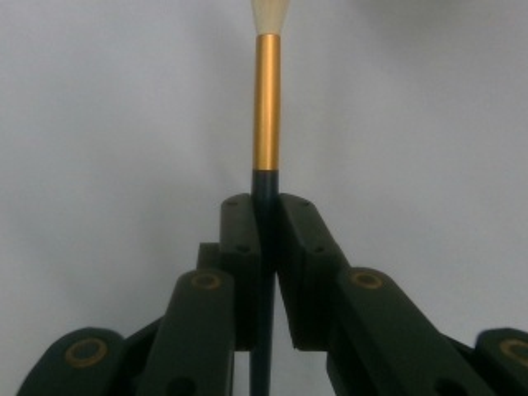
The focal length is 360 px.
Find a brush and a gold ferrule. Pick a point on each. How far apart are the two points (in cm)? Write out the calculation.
Brush: at (263, 179), depth ≈ 8.9 cm
Gold ferrule: at (266, 124), depth ≈ 8.7 cm
Offset in the image plane ≈ 1.3 cm
Depth offset = 8.9 − 8.7 = 0.2 cm
Straight-line distance = √(offset in the image plane² + depth offset²) = √(1.3² + 0.2²) = 1.3 cm
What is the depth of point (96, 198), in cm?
14.6
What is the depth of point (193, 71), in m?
0.142
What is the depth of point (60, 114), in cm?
14.4
